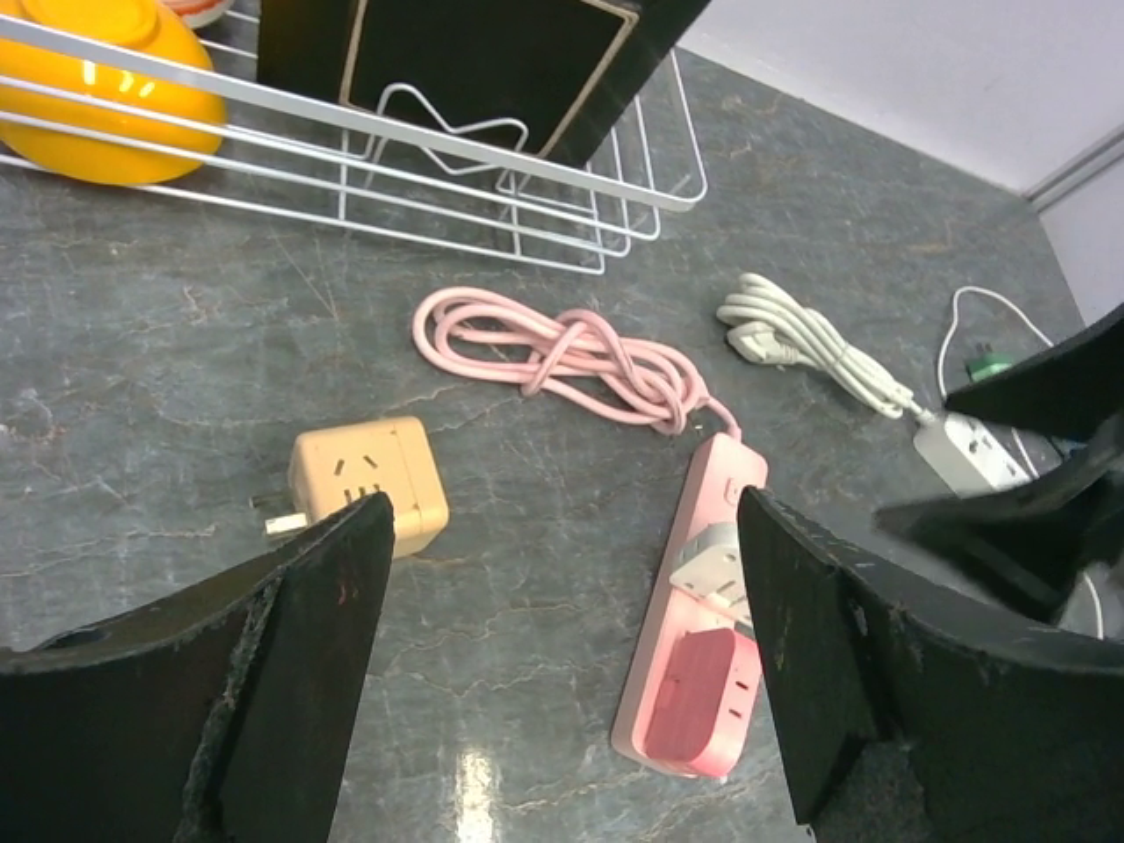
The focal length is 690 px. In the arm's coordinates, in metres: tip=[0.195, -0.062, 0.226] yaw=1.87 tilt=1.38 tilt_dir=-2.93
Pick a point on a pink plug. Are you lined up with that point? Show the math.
Pink plug: pixel (692, 684)
Going straight down, the gripper lands at: (373, 656)
Error right in the picture ≈ 0.140 m
Error up in the picture ≈ -0.012 m
Picture right, in the arm's axes = (cos(yaw), sin(yaw)) = (cos(1.87), sin(1.87)) = (-0.295, 0.956)
Picture up, in the arm's axes = (-sin(yaw), cos(yaw)) = (-0.956, -0.295)
Move = error right × picture right + error up × picture up = 0.140 × (-0.295, 0.956) + (-0.012) × (-0.956, -0.295) = (-0.030, 0.137) m
Target = tip + move = (0.195, -0.062) + (-0.030, 0.137) = (0.165, 0.075) m
Length of the move = √((-0.030)² + 0.137²) = 0.140 m
Lined up (within 0.02 m)? 0.140 ≥ 0.02, so no
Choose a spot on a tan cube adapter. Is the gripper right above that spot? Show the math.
Tan cube adapter: pixel (341, 464)
Going straight down, the gripper lands at: (373, 656)
Error right in the picture ≈ -0.033 m
Error up in the picture ≈ 0.071 m
Picture right, in the arm's axes = (cos(yaw), sin(yaw)) = (cos(1.87), sin(1.87)) = (-0.295, 0.956)
Picture up, in the arm's axes = (-sin(yaw), cos(yaw)) = (-0.956, -0.295)
Move = error right × picture right + error up × picture up = -0.033 × (-0.295, 0.956) + 0.071 × (-0.956, -0.295) = (-0.058, -0.052) m
Target = tip + move = (0.195, -0.062) + (-0.058, -0.052) = (0.137, -0.114) m
Length of the move = √((-0.058)² + (-0.052)²) = 0.078 m
Lined up (within 0.02 m)? 0.078 ≥ 0.02, so no
